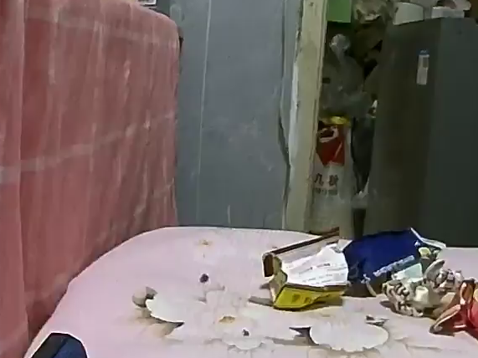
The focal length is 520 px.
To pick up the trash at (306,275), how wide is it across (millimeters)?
65 millimetres
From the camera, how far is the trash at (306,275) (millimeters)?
385 millimetres
